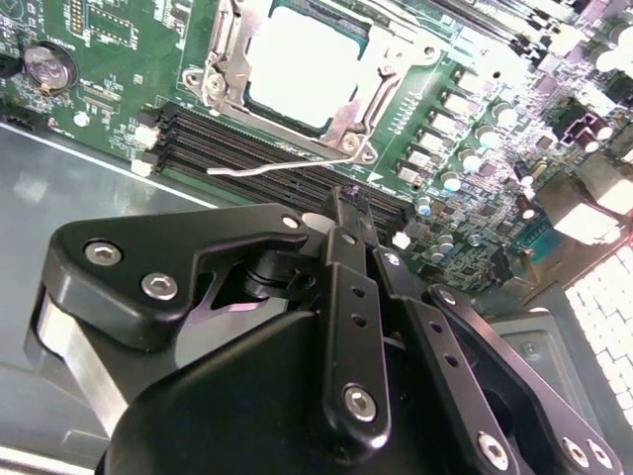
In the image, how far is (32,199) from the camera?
184 millimetres

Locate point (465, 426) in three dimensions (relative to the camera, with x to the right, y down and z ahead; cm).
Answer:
(2.6, 3.3, 6.7)

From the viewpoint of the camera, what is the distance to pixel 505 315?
8.37 inches

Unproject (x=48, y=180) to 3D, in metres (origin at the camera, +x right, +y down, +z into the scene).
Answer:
(-0.135, -0.028, 0.196)

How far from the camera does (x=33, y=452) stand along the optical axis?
12.2 centimetres

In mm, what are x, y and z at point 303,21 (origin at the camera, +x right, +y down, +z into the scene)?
(-5, -87, 158)

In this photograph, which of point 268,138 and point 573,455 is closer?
point 573,455

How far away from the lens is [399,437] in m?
0.069

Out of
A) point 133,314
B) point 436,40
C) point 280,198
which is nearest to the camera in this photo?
point 133,314

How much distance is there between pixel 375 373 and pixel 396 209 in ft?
0.515

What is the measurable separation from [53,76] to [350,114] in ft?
0.475

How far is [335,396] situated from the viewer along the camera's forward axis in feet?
0.205

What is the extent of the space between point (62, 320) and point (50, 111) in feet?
0.609

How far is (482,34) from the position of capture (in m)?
0.160

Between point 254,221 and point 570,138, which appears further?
point 570,138

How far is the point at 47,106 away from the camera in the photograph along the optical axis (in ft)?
0.674

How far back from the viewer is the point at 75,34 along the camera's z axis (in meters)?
0.179

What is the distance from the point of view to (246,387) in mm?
65

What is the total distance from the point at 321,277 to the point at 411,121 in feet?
0.388

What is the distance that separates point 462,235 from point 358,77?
0.114m

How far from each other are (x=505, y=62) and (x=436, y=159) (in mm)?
52

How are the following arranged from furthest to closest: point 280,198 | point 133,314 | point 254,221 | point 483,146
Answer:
point 280,198
point 483,146
point 254,221
point 133,314

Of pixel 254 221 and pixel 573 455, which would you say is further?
pixel 254 221
